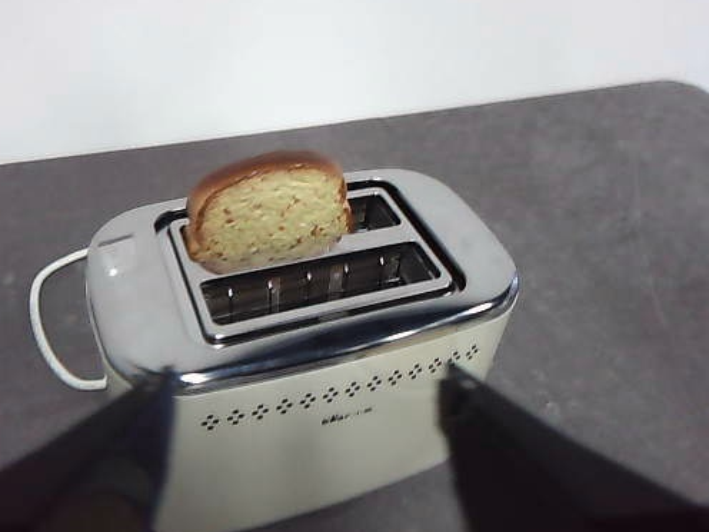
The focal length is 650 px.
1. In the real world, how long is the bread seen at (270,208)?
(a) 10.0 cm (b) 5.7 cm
(a) 10.0 cm
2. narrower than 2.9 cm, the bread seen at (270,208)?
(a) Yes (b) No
(b) No
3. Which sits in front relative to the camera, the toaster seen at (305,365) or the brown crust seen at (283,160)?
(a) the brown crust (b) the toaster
(b) the toaster
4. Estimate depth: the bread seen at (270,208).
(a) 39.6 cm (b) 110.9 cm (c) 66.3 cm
(a) 39.6 cm
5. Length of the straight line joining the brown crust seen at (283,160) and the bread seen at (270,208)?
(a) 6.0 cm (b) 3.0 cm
(b) 3.0 cm
